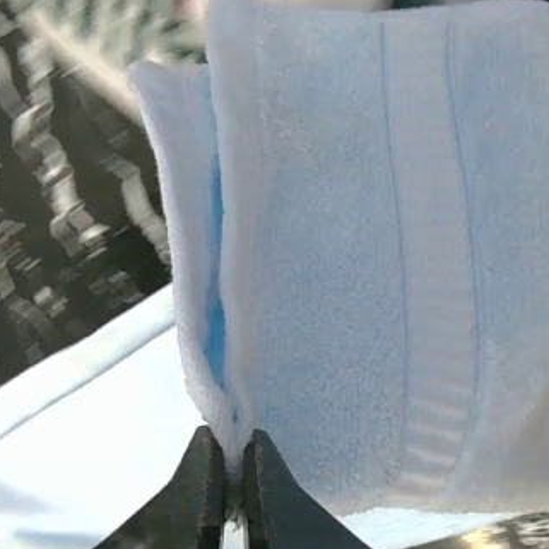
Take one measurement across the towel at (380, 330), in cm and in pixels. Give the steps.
True span: about 14.9 cm
Endpoints: (380, 12), (380, 507)
Span in pixels = 507 - 12 = 495 px
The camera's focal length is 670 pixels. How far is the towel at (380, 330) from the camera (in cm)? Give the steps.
Distance from the camera = focal length * true span / span in pixels = 670 * 14.9 / 495 = 20.2 cm
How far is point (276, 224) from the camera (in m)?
0.18
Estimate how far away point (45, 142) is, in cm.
36.6
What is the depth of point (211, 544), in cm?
8.7
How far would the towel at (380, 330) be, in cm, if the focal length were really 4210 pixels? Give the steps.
Distance from the camera = focal length * true span / span in pixels = 4210 * 14.9 / 495 = 126.7 cm
